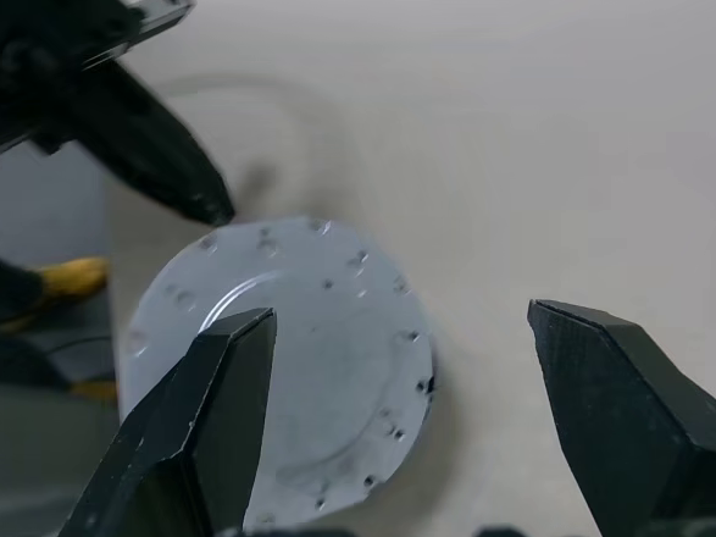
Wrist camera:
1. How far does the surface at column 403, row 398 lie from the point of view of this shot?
about 14.7 cm
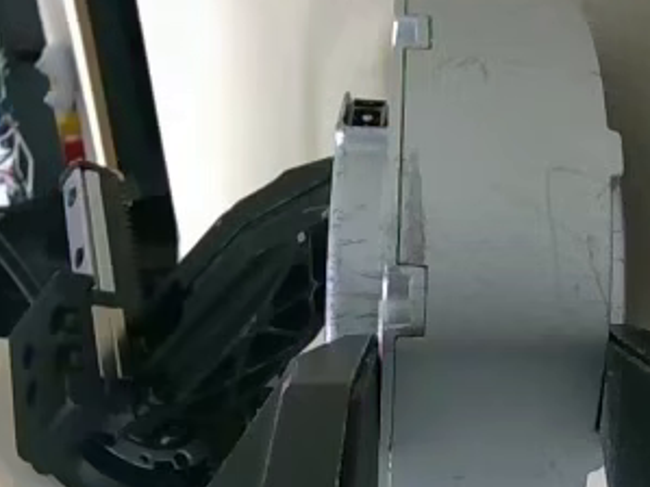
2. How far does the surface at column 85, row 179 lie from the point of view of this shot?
about 20.4 cm
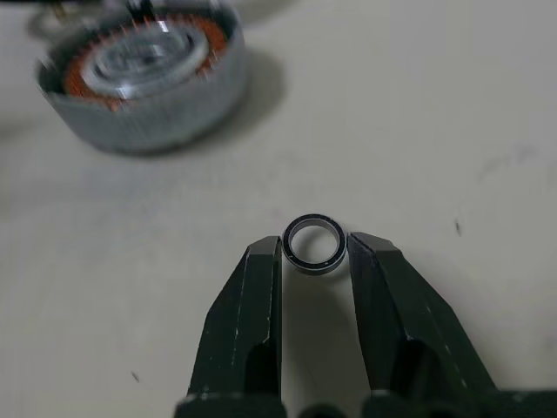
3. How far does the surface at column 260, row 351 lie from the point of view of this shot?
about 6.0 cm
